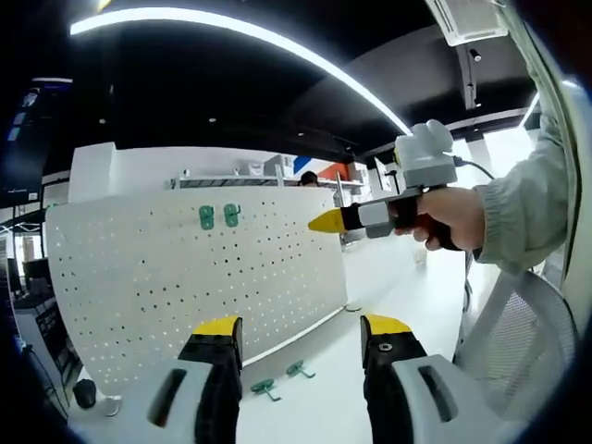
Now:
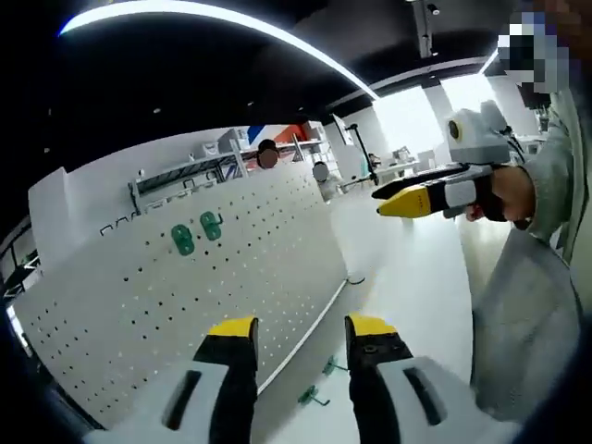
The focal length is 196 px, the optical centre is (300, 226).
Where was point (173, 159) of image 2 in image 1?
[219, 170]
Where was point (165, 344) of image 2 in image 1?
[161, 292]
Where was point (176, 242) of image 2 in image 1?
[200, 217]
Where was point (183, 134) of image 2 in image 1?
[232, 149]
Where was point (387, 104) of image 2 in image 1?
hidden
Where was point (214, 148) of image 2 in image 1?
[259, 169]
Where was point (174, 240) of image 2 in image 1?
[199, 215]
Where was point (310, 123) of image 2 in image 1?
[355, 164]
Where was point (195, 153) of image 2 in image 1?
[241, 169]
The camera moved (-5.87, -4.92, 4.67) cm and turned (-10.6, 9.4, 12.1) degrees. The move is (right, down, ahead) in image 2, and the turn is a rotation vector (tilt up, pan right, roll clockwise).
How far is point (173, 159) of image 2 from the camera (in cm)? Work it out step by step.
Match in image 1: (219, 170)
Lens distortion: too large to triangulate
Depth ≈ 232.5 cm
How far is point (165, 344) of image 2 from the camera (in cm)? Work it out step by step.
Match in image 1: (161, 292)
Lens distortion: too large to triangulate
Depth ≈ 18.5 cm
